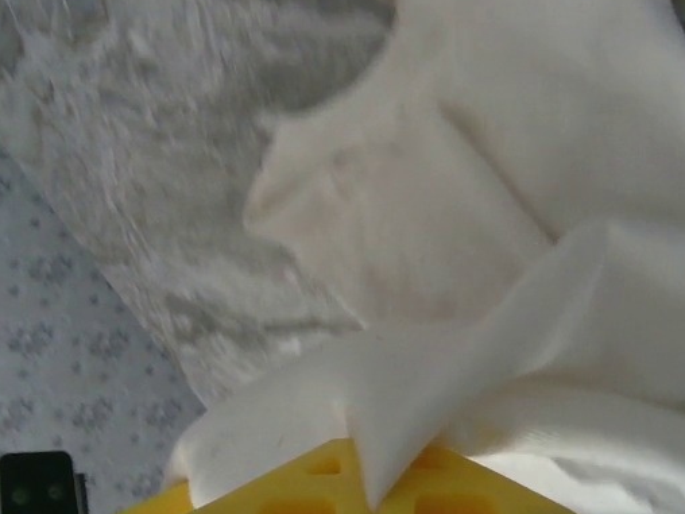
1. What's the depth to the surface at (654, 378)?
7.4 in
2. What's the depth to the cream-white t-shirt at (541, 212)?
8.0 in
3. What's the depth to the surface at (122, 337)?
27.2 in
4. What's the depth to the surface at (65, 126)?
18.2 in
5. What's the depth to the surface at (606, 135)?
6.7 in
